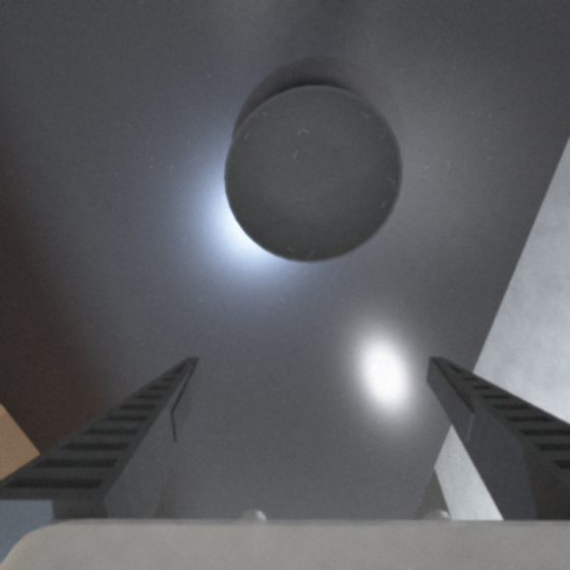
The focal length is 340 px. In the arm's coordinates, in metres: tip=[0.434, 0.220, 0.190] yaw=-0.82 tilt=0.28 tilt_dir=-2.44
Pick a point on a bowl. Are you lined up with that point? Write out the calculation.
Bowl: pixel (312, 174)
Where the gripper would land: (301, 176)
Offset right in the image ≈ 0.012 m
Offset up in the image ≈ 0.003 m
Image right, in the arm's axes = (cos(yaw), sin(yaw)) = (cos(-0.82), sin(-0.82)) = (0.682, -0.731)
Image up, in the arm's axes = (-sin(yaw), cos(yaw)) = (0.731, 0.682)
Move = offset right * image right + offset up * image up = 0.012 * (0.682, -0.731) + 0.003 * (0.731, 0.682) = (0.010, -0.007) m
New position = tip + move = (0.434, 0.220) + (0.010, -0.007) = (0.444, 0.213) m
Length of the move = sqrt(0.010^2 + (-0.007)^2) = 0.012 m
Lined up (within 0.02 m)? 0.012 < 0.02, so yes
